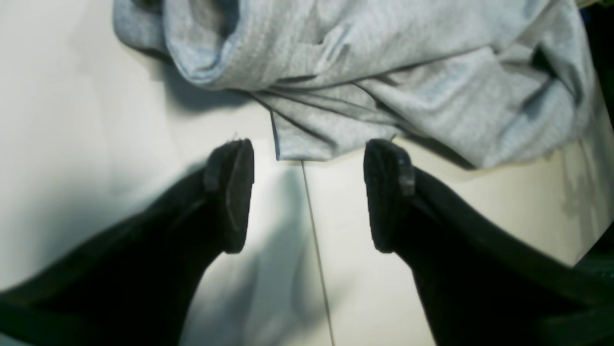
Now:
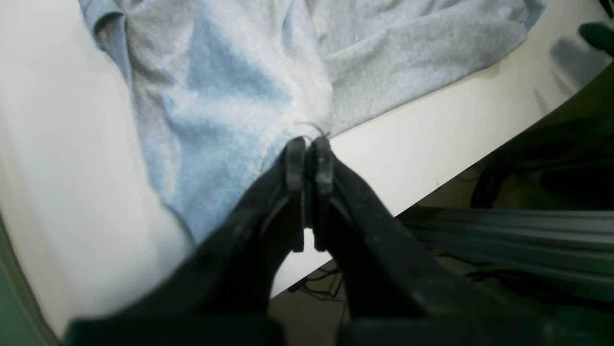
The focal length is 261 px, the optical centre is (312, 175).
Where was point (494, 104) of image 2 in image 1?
[539, 219]
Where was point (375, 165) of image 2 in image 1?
[400, 283]
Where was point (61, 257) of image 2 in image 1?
out of view
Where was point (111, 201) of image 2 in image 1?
out of view
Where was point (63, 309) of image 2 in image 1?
out of view
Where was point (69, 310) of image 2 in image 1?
out of view
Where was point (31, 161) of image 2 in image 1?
out of view
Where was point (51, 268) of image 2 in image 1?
out of view
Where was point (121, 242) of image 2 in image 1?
out of view
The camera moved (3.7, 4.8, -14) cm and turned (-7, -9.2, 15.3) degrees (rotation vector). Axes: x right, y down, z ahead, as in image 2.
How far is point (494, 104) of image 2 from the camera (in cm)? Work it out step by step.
Same point in image 1: (539, 219)
Lens distortion: small
With the camera's turn undone = (539, 219) rotated by (7, 9.2, -15.3) degrees = (625, 113)
Shift in x = 625 - 494 = 131 px
Pixels from centre = 625 - 312 = 313 px
Depth = (focal length · move right - pixels from centre · move ahead) / shift = (261 · 3.7 - 313 · (-14)) / 131 = (965.7 - (-4382)) / 131 = 5347.7 / 131 = 40.8 cm
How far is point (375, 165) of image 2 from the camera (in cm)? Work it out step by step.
Same point in image 1: (400, 283)
Lens distortion: small
With the camera's turn undone = (400, 283) rotated by (7, 9.2, -15.3) degrees = (468, 221)
Shift in x = 468 - 375 = 93 px
Pixels from centre = 468 - 312 = 156 px
Depth = (focal length · move right - pixels from centre · move ahead) / shift = (261 · 3.7 - 156 · (-14)) / 93 = (965.7 - (-2184)) / 93 = 3149.7 / 93 = 33.9 cm
